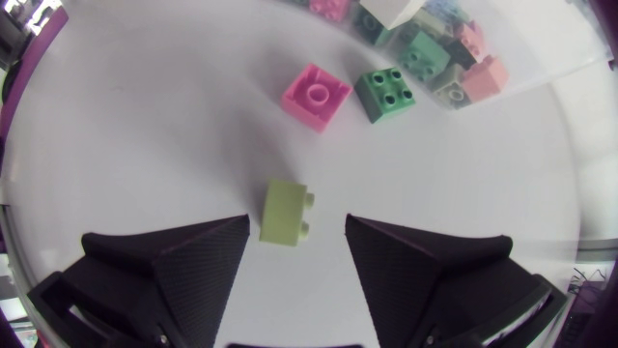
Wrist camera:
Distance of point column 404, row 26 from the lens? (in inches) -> 4.6
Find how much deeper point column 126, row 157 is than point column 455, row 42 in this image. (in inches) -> 1.3
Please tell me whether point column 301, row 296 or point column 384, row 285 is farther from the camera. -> point column 301, row 296
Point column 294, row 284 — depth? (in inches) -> 4.9
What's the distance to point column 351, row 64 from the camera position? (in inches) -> 6.1
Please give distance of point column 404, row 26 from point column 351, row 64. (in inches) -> 2.1
